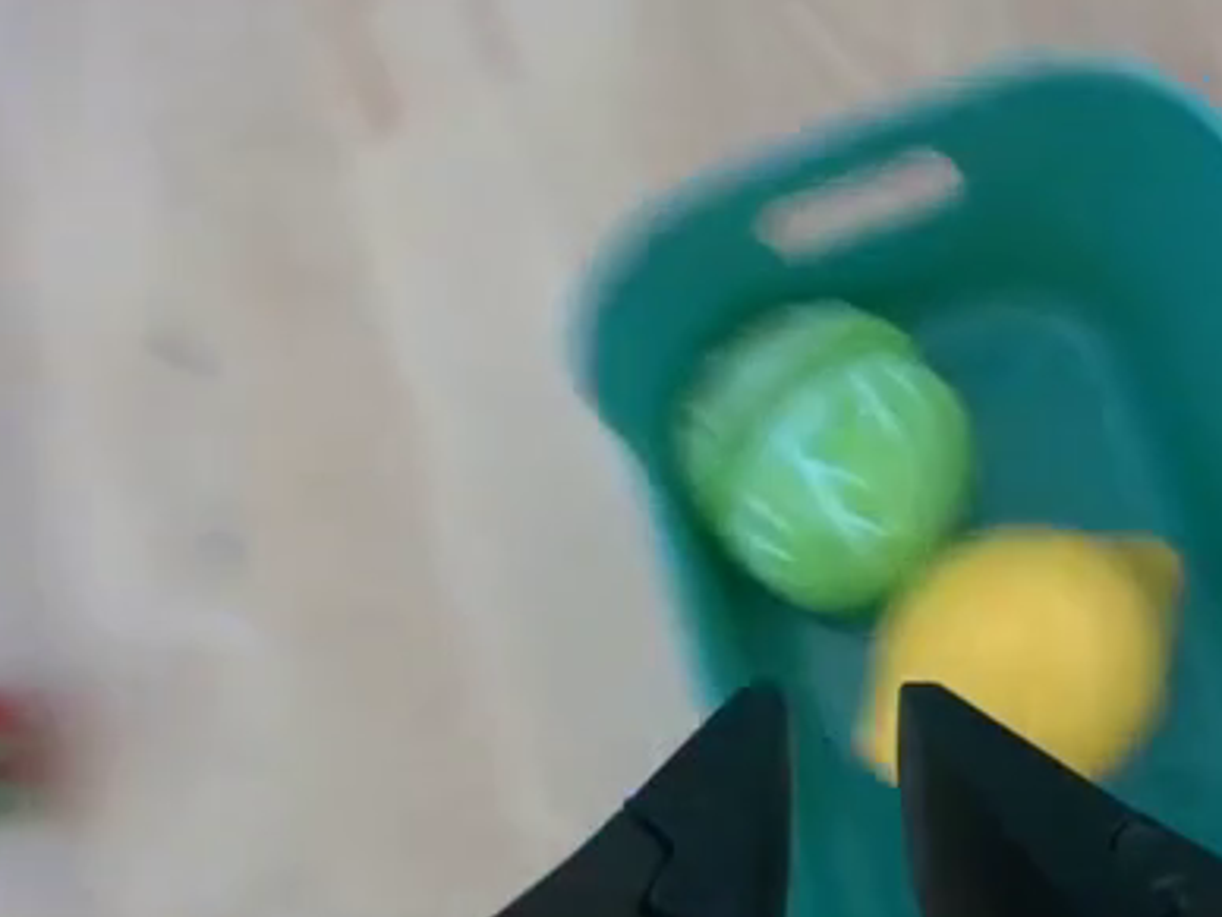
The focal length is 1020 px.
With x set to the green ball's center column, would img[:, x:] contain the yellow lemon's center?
Yes
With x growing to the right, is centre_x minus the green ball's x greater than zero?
No
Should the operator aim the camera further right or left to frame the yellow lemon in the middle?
Right
